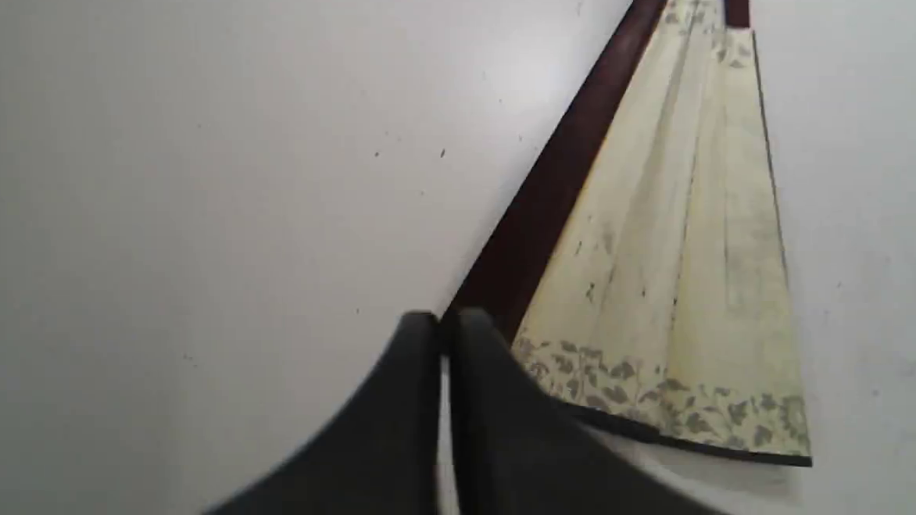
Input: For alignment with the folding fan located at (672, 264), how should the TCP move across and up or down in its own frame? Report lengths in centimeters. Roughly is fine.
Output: right: 10 cm; down: 6 cm
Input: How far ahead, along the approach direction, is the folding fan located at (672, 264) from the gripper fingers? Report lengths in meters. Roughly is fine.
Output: 0.16 m
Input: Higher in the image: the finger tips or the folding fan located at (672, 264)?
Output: the folding fan located at (672, 264)
